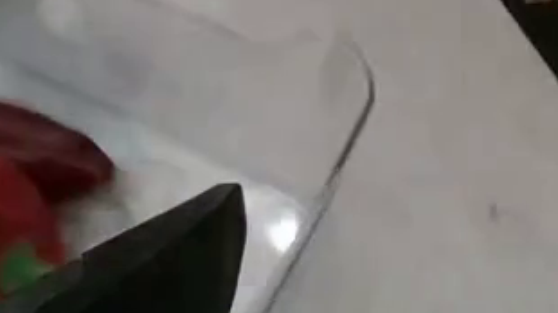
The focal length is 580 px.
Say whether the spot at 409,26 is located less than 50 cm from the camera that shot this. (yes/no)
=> yes
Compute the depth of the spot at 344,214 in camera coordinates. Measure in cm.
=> 29.3 cm
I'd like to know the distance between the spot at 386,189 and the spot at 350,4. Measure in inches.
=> 5.7 in
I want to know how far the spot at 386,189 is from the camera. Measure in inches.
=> 11.9 in
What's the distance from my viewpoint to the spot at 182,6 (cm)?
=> 37.8 cm
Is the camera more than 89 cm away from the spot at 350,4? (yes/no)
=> no
